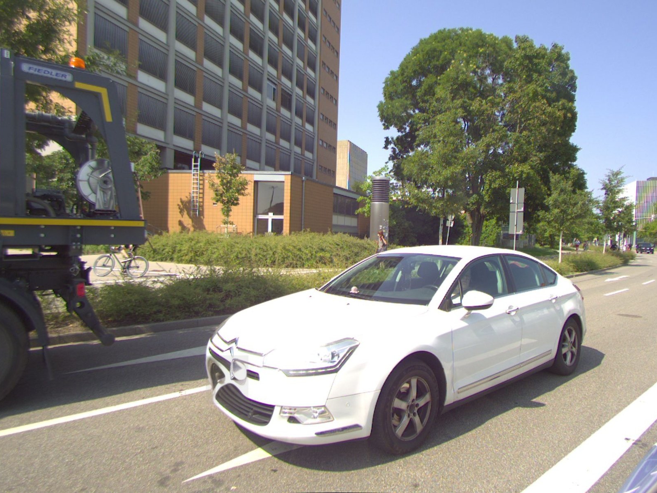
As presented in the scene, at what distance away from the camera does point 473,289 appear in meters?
4.13

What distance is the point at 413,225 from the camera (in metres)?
44.4

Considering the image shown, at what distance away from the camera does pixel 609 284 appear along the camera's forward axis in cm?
1509

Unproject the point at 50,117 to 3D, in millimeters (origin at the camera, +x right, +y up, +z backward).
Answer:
(-3481, 1553, -5195)

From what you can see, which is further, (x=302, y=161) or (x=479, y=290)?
(x=302, y=161)

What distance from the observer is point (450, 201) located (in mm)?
13636

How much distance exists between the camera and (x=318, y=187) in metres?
28.5

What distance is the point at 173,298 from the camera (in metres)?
7.42

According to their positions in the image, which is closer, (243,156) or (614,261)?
(614,261)

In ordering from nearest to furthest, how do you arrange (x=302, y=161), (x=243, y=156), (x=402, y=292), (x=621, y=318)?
(x=402, y=292), (x=621, y=318), (x=243, y=156), (x=302, y=161)

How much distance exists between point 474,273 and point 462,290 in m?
0.22

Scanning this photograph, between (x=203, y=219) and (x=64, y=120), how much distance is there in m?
22.1

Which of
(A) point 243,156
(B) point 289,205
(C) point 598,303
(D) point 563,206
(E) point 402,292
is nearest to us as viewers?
(E) point 402,292

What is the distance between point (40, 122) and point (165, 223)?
23.3 meters

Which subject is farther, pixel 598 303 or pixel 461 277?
pixel 598 303

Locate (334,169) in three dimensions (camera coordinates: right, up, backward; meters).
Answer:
(0.96, 11.64, -63.72)

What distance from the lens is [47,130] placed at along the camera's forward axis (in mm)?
5607

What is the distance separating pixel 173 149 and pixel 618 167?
110 feet

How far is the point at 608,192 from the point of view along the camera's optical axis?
28761 mm

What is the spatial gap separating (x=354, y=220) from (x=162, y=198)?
51.4 ft

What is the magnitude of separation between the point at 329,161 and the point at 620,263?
41.7 metres

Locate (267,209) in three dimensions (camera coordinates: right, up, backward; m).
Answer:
(-4.14, 2.44, -27.87)

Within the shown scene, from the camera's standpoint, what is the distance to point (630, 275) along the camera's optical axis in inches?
774
